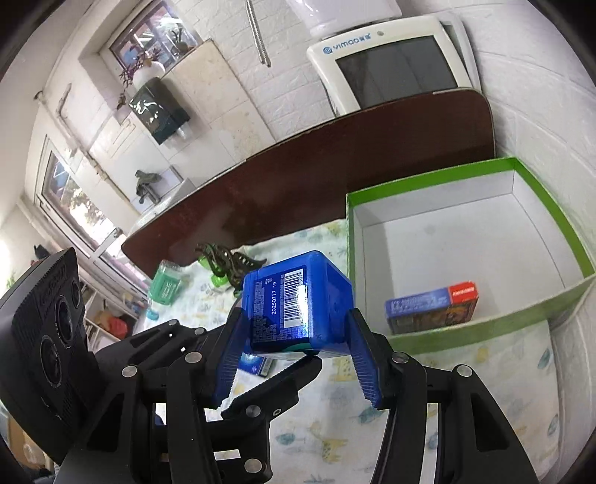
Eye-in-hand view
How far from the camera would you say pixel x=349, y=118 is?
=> 240 millimeters
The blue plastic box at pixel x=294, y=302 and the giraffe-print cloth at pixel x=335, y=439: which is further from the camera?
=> the giraffe-print cloth
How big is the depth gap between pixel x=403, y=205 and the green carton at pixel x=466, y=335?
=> 150 millimeters
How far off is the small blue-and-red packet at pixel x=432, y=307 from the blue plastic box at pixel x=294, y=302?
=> 131 millimeters
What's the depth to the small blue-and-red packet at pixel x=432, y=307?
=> 165 millimeters
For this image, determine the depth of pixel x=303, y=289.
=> 109 millimeters
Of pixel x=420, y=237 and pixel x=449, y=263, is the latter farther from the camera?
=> no
